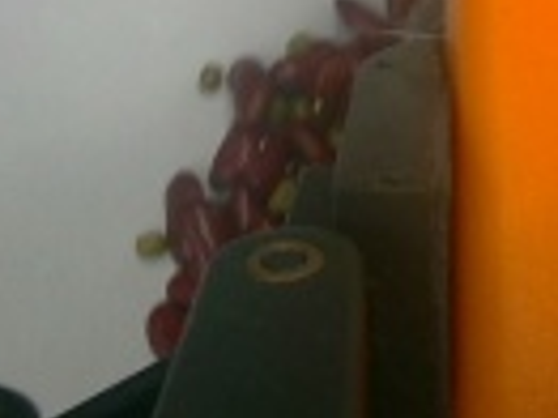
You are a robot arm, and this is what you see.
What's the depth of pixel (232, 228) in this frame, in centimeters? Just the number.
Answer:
16.6
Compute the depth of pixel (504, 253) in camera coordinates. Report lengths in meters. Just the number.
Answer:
0.084
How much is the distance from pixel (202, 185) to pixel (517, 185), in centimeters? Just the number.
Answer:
9.0
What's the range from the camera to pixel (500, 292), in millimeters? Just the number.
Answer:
84
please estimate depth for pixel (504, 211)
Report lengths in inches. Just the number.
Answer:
3.3
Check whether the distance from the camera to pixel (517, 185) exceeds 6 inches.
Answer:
Nope.
